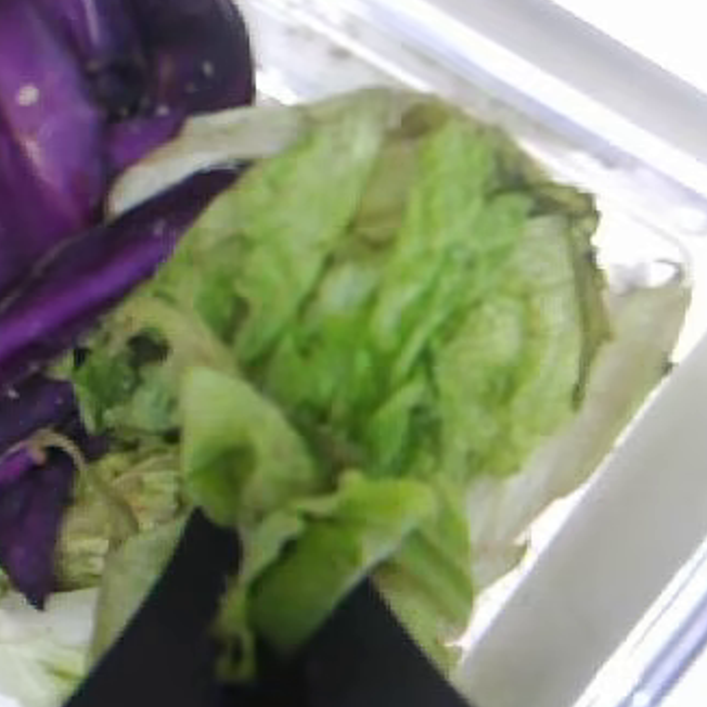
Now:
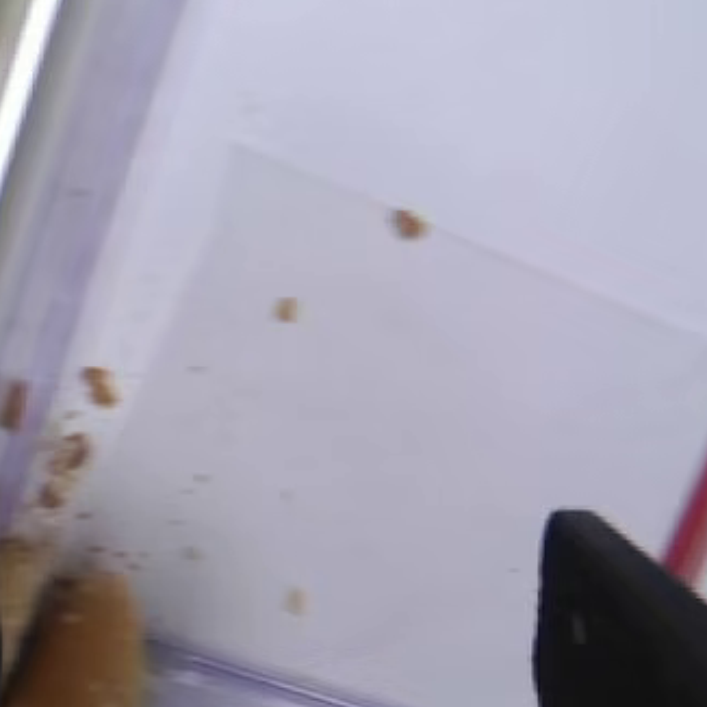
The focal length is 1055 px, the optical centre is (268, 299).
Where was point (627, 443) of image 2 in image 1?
out of view
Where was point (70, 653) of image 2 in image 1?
out of view
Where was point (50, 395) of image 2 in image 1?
out of view
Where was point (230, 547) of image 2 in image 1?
out of view
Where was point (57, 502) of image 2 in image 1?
out of view
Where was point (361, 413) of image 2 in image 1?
out of view
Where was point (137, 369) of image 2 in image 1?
out of view
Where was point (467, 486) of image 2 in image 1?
out of view
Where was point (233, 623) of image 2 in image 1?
out of view
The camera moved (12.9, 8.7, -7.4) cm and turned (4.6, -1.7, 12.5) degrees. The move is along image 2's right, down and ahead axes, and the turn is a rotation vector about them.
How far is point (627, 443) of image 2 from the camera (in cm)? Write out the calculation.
Match in image 1: out of view, so can't triangulate
Depth by eye ≈ 25.8 cm
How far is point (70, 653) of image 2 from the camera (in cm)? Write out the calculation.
Match in image 1: out of view, so can't triangulate
Depth by eye ≈ 20.8 cm
